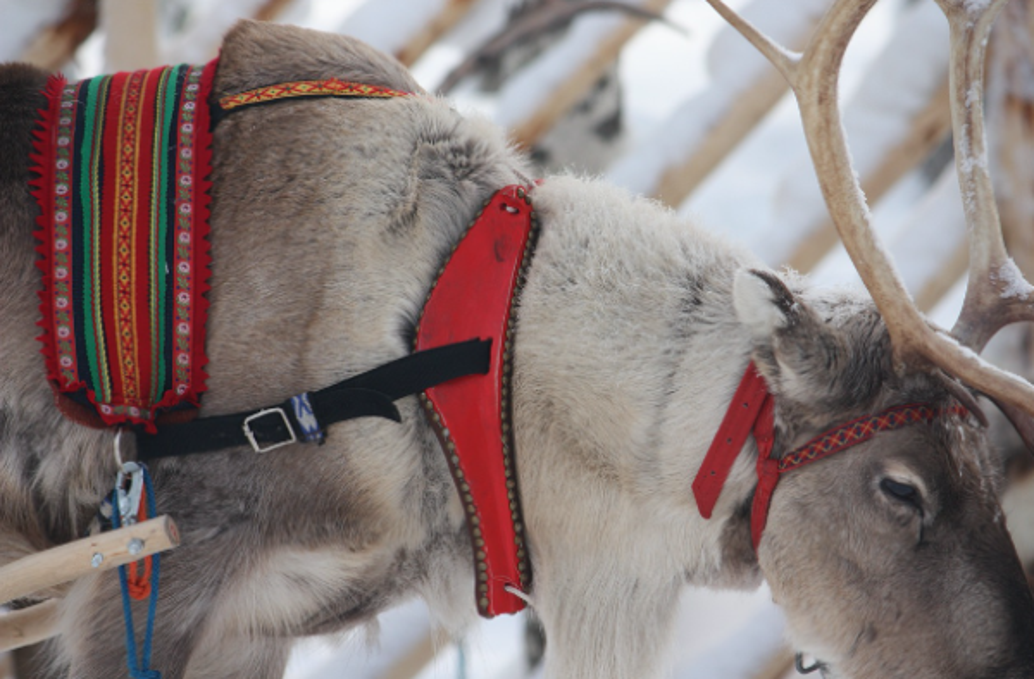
How wide is the red leather collar piece seen at (x=485, y=397), for grasping purposes in m? Digits only.
0.07

teleop here, will the black nylon strap seen at (x=323, y=402) fit between the pads at 0.05 m open?
yes

How wide is the colorful woven blanket, so I know how far to open the claw in m? Digits only.
0.14

